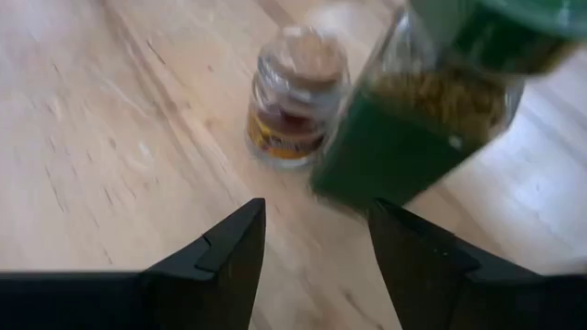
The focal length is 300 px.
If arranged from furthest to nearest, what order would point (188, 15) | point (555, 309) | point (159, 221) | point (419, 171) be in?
point (188, 15)
point (159, 221)
point (419, 171)
point (555, 309)

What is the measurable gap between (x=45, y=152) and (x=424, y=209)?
184 millimetres

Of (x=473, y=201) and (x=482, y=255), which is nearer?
(x=482, y=255)

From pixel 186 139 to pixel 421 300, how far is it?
12.3cm

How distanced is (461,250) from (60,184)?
0.486 ft

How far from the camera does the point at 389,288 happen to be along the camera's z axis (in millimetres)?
90

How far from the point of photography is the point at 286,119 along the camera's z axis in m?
0.12

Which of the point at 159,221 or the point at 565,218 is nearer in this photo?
the point at 159,221

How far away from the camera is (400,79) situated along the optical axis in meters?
0.08

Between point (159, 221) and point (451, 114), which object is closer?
point (451, 114)

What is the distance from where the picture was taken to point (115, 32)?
0.579 feet

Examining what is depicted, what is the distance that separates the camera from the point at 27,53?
0.508 ft

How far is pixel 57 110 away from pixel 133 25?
7.4 cm

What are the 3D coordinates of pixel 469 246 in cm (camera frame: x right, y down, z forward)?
(4.1, 1.9, 7.0)

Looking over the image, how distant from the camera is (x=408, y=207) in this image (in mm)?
159

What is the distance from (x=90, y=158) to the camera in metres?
0.13

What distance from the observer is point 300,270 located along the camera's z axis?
0.425ft

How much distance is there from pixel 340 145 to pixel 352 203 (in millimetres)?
40

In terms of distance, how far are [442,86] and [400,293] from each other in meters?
0.06

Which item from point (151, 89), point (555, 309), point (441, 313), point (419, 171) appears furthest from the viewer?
point (151, 89)

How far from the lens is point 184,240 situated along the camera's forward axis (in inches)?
4.92

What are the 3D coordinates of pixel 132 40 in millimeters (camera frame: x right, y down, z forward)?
(-96, -74, 176)

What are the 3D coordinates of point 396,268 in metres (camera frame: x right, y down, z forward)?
(0.029, 0.029, 0.085)
